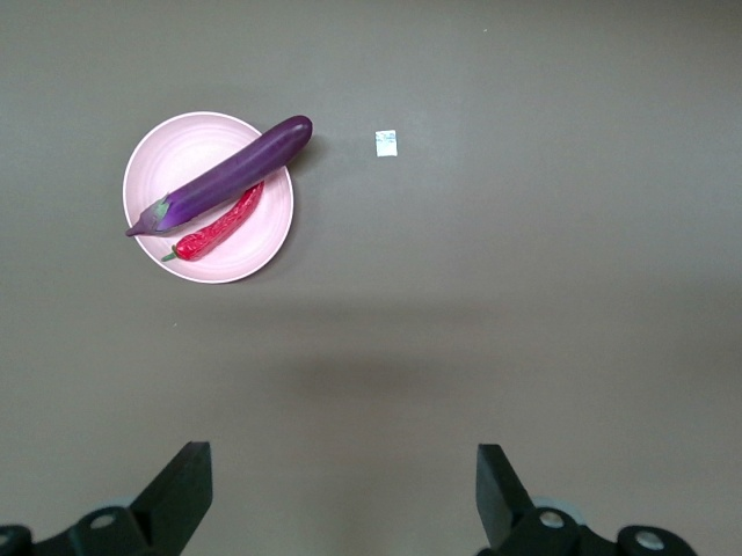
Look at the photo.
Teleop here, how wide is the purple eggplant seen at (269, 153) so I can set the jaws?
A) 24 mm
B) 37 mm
B

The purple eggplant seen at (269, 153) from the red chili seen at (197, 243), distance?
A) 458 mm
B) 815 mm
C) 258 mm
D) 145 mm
D

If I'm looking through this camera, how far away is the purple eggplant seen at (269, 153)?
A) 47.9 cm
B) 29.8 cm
A

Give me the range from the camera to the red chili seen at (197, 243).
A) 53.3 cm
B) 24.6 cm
A

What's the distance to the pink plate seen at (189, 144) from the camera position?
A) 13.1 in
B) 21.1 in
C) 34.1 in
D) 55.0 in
B

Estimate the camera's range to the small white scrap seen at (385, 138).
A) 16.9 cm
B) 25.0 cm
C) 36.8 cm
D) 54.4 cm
D

